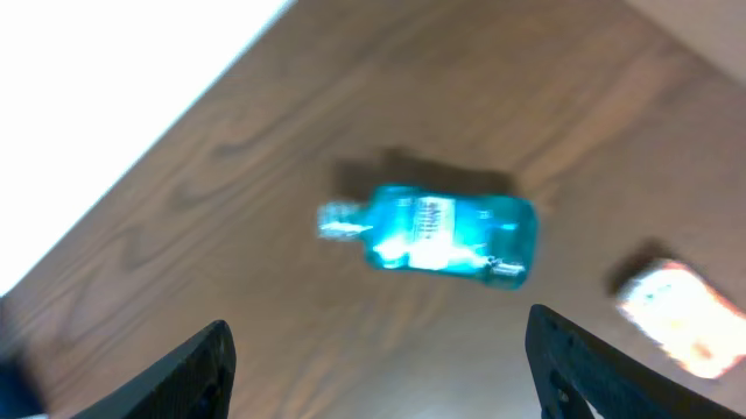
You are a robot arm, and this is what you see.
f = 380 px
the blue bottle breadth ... 0.066 m.
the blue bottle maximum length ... 0.202 m.
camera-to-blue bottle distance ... 0.308 m.
